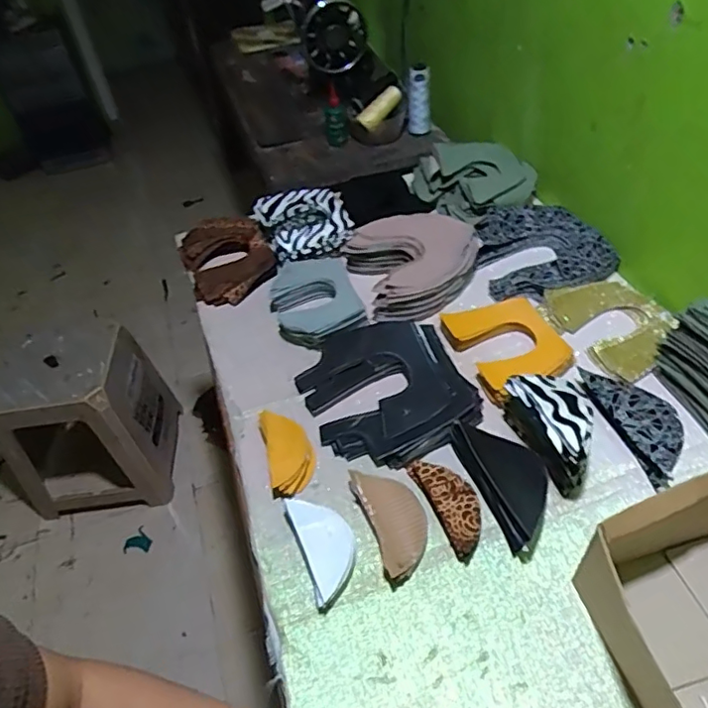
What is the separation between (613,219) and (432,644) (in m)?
0.656

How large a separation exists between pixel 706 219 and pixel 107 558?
138.5cm

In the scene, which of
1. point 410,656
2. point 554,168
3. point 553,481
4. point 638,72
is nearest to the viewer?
point 410,656

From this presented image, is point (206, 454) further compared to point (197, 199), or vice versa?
point (197, 199)

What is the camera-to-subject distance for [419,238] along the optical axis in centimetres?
86.2

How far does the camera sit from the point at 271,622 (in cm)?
55.0

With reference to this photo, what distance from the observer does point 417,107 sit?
1.127 meters

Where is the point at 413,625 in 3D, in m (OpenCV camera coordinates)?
(0.057, 0.257, 0.541)

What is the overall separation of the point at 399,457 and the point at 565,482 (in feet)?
0.589

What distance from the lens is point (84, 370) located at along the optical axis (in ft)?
4.096

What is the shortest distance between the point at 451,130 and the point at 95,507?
121.9cm

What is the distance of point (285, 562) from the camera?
0.594 metres

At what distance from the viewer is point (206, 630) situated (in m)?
1.318

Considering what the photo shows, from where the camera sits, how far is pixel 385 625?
543mm

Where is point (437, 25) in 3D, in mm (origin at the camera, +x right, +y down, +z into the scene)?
(161, -633, 1098)

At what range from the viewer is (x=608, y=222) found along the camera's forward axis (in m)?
0.867

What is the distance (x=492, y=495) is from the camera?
0.591m

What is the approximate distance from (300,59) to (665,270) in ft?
3.399

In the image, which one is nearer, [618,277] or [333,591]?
[333,591]

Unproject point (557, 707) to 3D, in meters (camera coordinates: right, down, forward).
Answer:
(0.173, 0.300, 0.484)

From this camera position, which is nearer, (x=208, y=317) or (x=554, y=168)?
(x=208, y=317)

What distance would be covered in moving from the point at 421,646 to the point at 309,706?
112 millimetres

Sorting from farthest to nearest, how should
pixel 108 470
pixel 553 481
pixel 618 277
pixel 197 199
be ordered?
pixel 197 199
pixel 108 470
pixel 618 277
pixel 553 481
